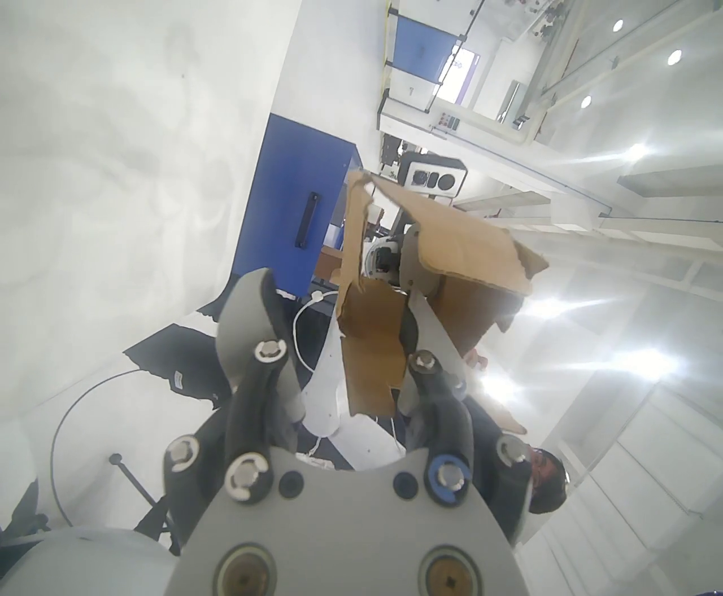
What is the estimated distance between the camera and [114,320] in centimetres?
31.2

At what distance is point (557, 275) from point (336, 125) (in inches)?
194.69

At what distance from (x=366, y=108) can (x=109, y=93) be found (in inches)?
207.84

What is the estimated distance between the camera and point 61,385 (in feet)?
0.872

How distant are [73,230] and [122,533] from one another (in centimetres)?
38.1

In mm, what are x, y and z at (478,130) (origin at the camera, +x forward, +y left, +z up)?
(5090, -2466, 3247)

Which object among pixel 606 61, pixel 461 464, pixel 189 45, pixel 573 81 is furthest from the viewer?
pixel 573 81

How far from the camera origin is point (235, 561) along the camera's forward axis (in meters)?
0.046

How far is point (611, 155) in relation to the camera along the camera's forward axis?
415.9 centimetres

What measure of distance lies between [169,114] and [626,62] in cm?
603.6

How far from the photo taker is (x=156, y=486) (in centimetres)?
205.1

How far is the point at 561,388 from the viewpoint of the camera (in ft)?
14.908

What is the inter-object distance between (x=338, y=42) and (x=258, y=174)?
105.30 inches

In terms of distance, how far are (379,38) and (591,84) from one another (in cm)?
347.8

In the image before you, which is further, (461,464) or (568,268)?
(568,268)

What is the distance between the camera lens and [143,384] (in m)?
1.581

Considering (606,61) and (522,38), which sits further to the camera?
(522,38)

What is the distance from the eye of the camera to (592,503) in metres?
3.667

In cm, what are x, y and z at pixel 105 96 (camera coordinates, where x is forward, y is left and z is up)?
(20.5, 20.5, 16.7)

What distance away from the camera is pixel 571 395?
4349 millimetres

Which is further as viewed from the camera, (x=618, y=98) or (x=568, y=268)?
(x=568, y=268)

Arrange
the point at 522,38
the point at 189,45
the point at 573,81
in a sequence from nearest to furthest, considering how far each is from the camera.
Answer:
the point at 189,45, the point at 573,81, the point at 522,38

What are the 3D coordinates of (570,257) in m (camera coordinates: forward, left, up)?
(5.078, -4.258, 0.793)
